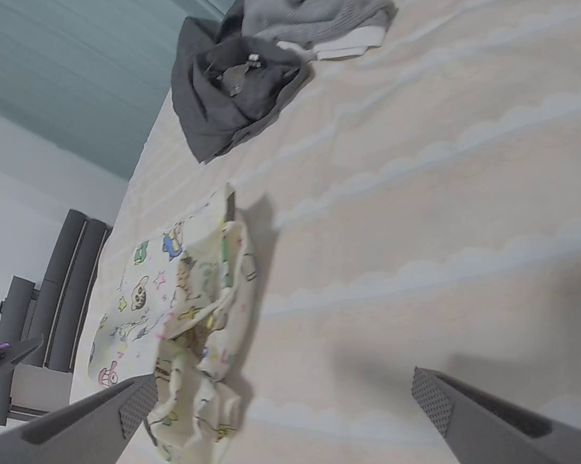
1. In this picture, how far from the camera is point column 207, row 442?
approx. 157 mm
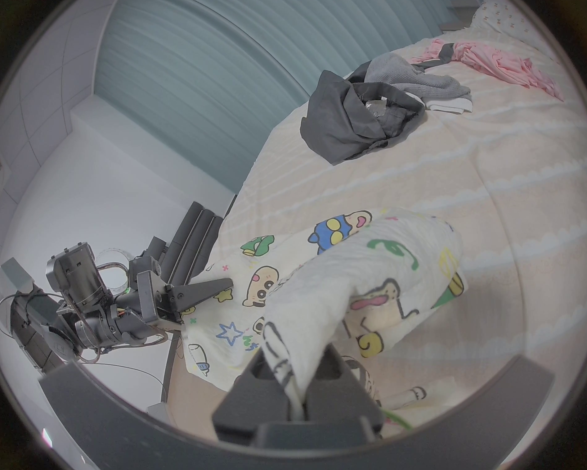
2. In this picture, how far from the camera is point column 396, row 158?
approx. 216 mm
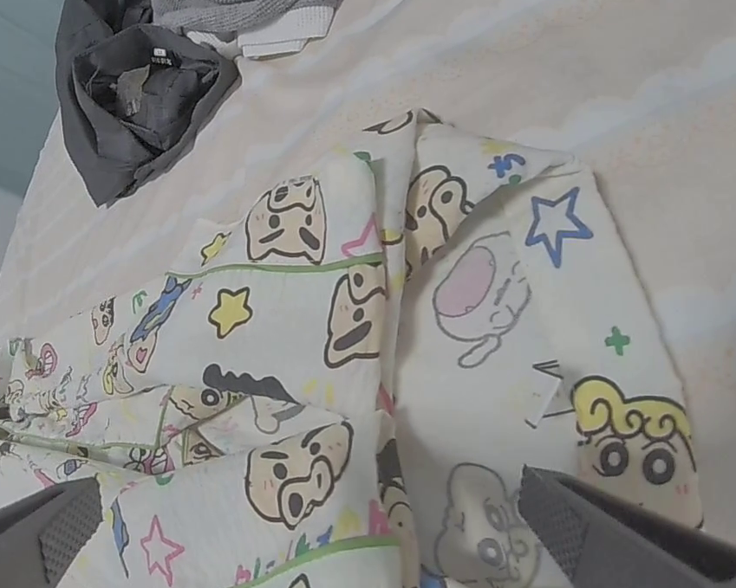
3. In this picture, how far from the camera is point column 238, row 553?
approx. 140 mm
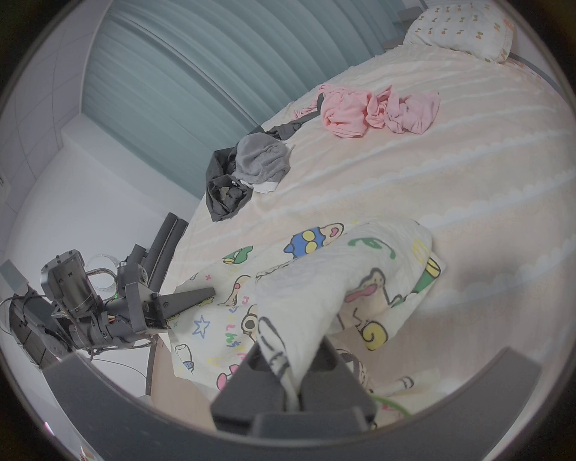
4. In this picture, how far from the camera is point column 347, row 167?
approx. 238 mm
